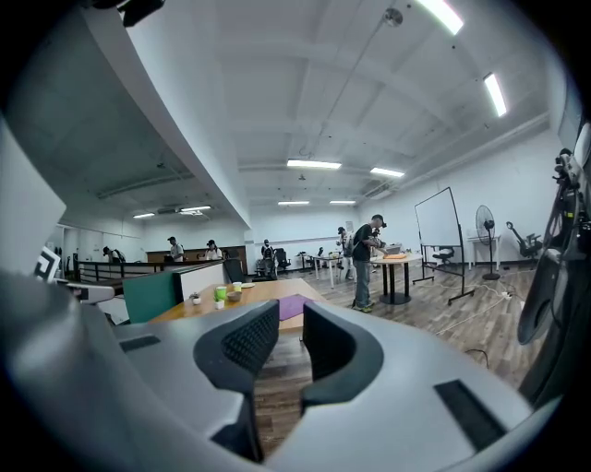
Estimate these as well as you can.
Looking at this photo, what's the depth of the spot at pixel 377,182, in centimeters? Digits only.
474.0
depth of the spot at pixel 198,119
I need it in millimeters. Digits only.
1103
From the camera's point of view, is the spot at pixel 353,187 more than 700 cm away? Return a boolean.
False
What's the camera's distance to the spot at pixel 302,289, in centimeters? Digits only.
113.6
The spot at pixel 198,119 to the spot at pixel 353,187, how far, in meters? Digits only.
5.505
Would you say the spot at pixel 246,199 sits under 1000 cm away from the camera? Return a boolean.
True
